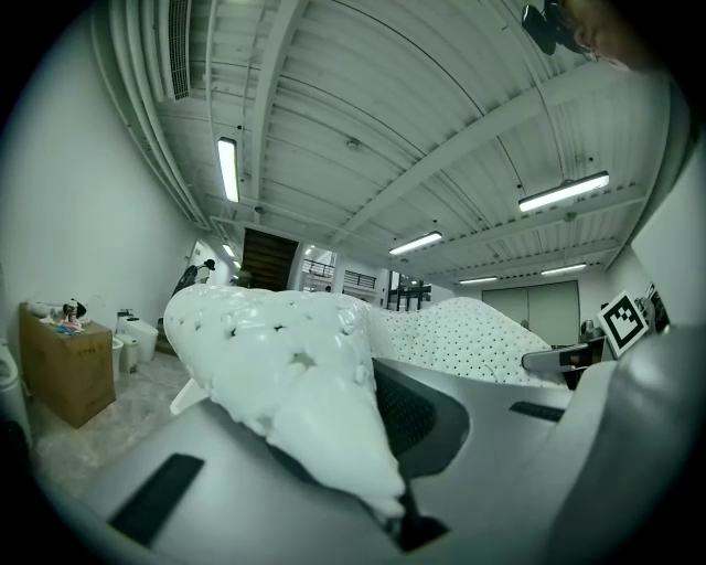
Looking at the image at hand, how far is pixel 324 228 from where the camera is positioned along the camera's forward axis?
3.522 m

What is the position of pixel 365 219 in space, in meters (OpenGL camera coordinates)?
(0.158, 1.014, -2.639)

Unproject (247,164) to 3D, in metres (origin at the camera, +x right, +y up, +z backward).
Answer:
(-1.501, 1.606, -1.794)

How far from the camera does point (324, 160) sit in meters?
1.785

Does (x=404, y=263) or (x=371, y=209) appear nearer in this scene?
(x=371, y=209)

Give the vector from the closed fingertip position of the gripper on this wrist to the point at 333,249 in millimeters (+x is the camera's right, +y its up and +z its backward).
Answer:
(-539, 785, -3784)

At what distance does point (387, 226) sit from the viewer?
3.153 metres

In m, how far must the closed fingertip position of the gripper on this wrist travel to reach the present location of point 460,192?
2.687

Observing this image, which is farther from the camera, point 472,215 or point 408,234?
point 408,234

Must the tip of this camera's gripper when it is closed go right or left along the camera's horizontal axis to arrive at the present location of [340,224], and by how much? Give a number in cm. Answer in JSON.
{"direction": "left", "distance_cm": 32.9}

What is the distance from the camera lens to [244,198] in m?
2.235

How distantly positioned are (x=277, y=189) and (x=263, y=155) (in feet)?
2.554

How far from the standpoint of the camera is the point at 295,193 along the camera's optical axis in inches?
95.95

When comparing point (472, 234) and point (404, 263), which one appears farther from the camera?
point (404, 263)

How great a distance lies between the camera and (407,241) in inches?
140.45

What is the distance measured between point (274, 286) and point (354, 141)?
4.159 meters

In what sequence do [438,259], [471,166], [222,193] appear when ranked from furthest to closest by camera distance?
[438,259], [222,193], [471,166]

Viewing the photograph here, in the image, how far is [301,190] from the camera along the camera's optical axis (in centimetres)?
235.4

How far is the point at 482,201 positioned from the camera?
1992mm

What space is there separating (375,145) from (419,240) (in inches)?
67.48

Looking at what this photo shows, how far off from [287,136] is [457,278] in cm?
516.7

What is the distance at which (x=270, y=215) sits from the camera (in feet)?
10.162

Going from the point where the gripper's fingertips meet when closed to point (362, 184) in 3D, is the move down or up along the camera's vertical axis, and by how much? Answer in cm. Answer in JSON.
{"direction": "up", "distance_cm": 140.1}

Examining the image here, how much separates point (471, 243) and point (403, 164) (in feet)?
7.357

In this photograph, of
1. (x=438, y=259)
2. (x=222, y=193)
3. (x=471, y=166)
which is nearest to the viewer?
(x=471, y=166)

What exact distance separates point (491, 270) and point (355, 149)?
438.6 centimetres

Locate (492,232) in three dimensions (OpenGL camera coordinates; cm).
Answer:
(254.5, 90.5, -254.0)
